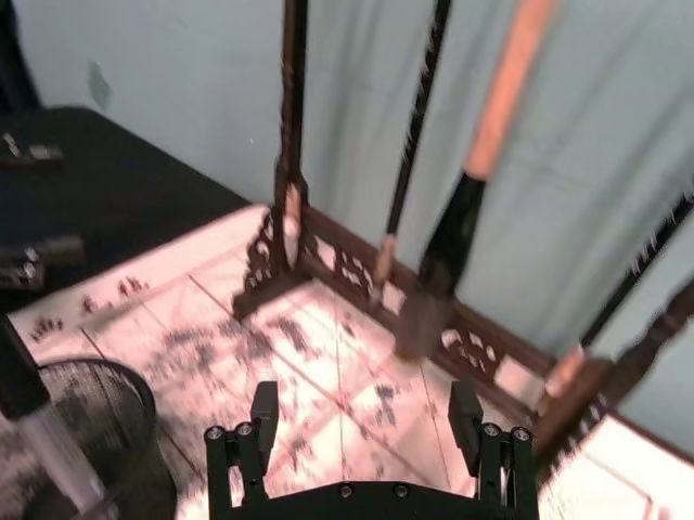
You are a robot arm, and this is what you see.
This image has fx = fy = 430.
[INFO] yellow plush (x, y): Not visible
[INFO] holder pixel: column 92, row 427
